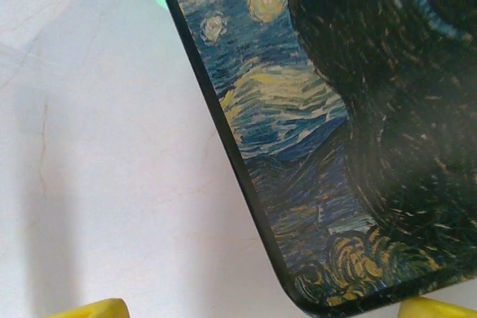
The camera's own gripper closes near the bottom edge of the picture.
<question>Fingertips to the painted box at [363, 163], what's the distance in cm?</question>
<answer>5</answer>
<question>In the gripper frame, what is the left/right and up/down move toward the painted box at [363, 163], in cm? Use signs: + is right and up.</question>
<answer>(3, 4)</answer>
